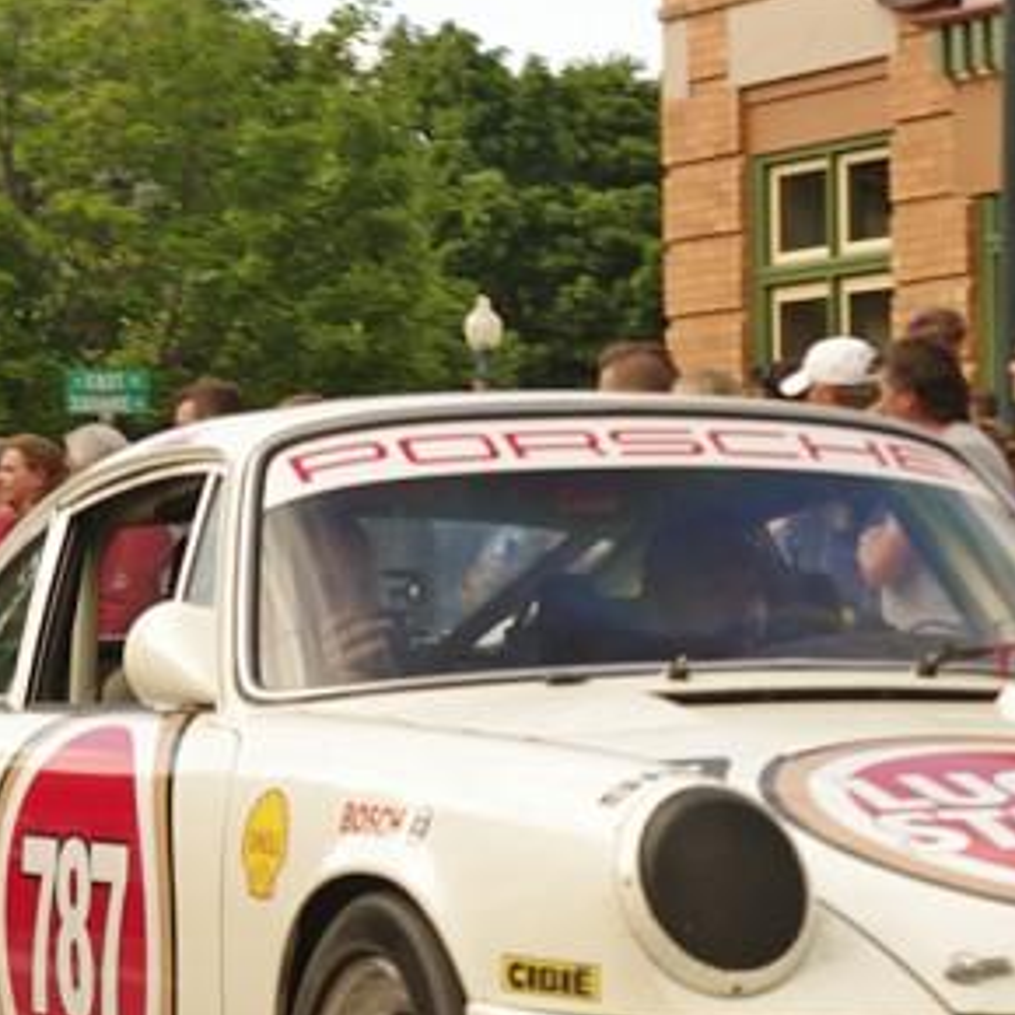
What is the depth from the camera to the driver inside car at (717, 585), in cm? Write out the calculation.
Edges: (709, 512), (709, 658)
Actual size across the view ~ 22.0 cm
Apparent size = 658 - 512 = 146 px
Focal length ~ 5130 px
Depth = focal length * actual size / apparent size = 5130 * 22.0 / 146 = 773.0 cm
